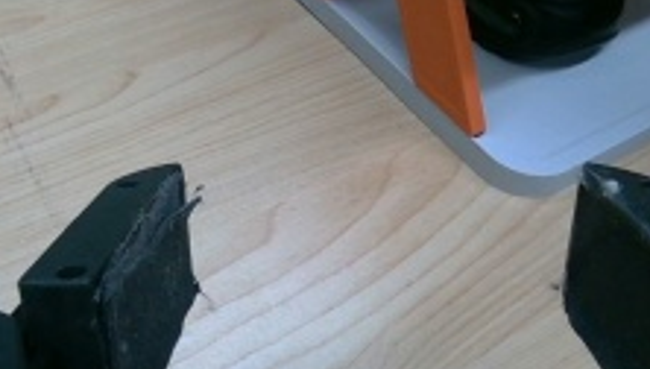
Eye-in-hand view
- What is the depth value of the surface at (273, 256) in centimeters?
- 21.8cm
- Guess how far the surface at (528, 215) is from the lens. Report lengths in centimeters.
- 23.8cm
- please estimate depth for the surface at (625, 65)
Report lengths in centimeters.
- 29.1cm
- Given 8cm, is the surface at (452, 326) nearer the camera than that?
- No
